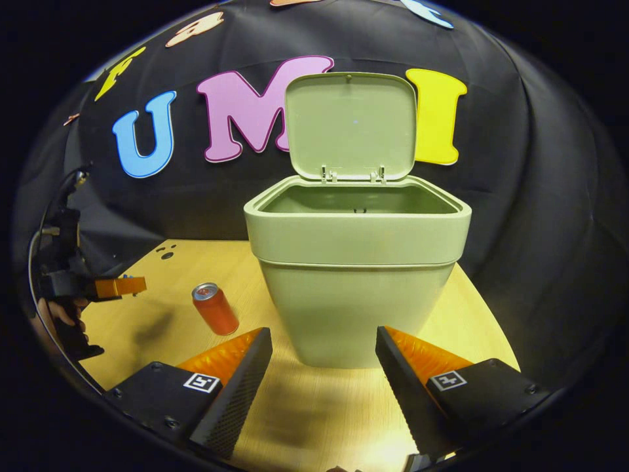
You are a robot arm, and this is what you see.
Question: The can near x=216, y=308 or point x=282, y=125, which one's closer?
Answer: The can near x=216, y=308

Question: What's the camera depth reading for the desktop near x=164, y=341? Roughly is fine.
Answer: Roughly 314 mm

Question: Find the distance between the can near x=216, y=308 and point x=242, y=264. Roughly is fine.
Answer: Roughly 299 mm

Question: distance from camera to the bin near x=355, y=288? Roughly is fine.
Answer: Roughly 165 mm

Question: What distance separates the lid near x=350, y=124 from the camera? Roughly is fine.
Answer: Roughly 263 mm

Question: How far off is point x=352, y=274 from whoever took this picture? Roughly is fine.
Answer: Roughly 157 mm

